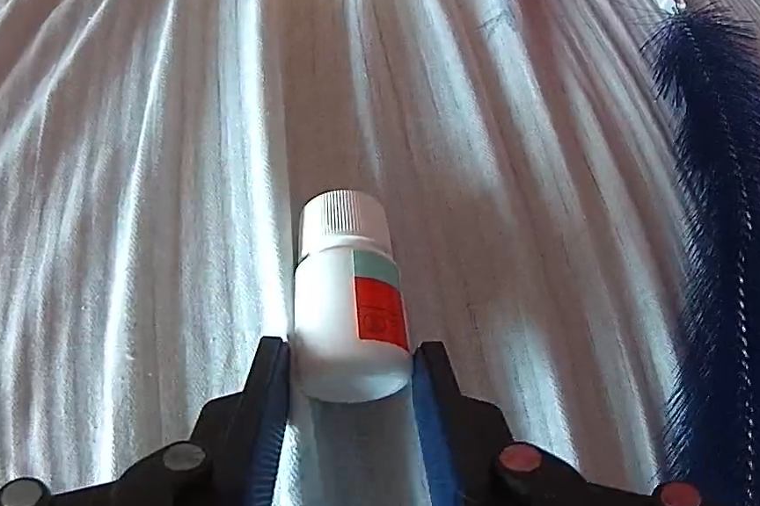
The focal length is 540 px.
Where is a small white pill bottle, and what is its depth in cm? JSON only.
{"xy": [349, 351], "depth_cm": 11.3}
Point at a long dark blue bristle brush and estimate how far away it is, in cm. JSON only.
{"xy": [750, 402], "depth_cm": 13.5}
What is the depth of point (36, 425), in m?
0.122
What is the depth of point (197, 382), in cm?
13.3
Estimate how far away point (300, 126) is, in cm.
18.0
